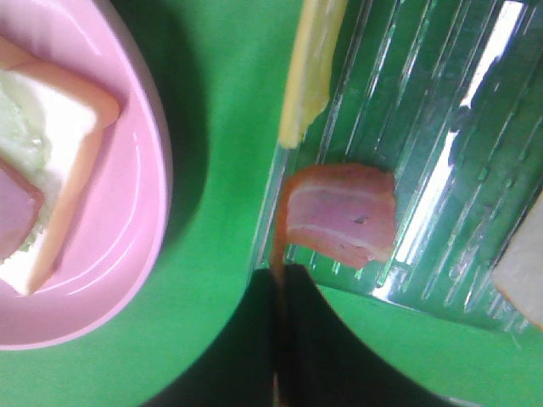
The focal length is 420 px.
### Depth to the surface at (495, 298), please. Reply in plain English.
19.9cm or so.

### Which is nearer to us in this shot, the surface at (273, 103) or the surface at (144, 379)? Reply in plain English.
Should be the surface at (273, 103).

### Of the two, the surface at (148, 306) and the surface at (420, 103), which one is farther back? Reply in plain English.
The surface at (148, 306) lies farther out.

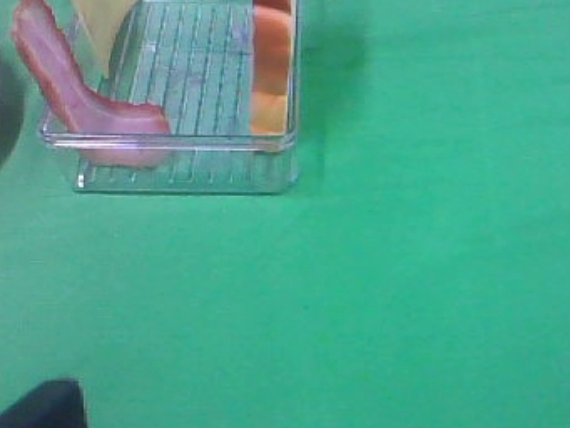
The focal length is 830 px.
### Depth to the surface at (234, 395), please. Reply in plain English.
38.2cm or so.

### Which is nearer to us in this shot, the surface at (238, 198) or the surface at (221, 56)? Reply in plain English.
Should be the surface at (238, 198).

